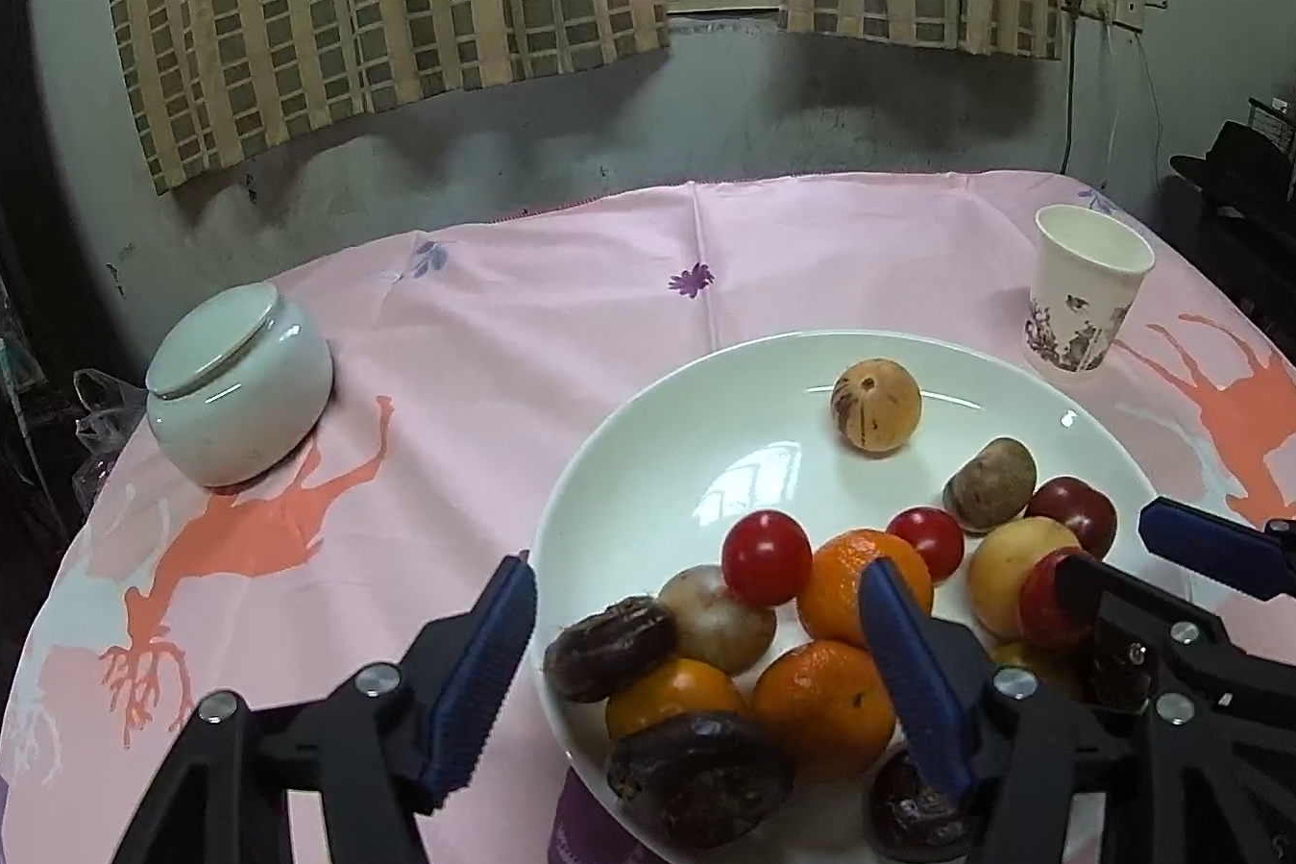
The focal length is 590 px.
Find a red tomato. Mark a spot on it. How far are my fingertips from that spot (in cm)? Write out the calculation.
Where the fingertips would meet: at (693, 564), depth: about 13.1 cm
Red tomato: at (767, 554), depth: about 17.0 cm
Ahead = object depth - fingertip depth = 17.0 - 13.1 = 3.9 cm
Right of the fingertips: about 2.2 cm
Down from the fingertips: about 0.7 cm
Straight-line distance = sqrt(ahead^2 + right^2 + down^2) = sqrt(3.9^2 + 2.2^2 + 0.7^2) = 4.5 cm
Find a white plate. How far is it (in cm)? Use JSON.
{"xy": [734, 436], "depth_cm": 27.2}
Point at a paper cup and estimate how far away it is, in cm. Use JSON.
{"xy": [1097, 297], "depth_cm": 24.7}
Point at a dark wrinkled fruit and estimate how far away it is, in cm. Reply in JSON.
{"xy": [611, 649], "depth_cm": 15.5}
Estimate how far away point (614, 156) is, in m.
0.88
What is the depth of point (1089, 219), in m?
0.28
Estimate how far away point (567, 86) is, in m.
0.79
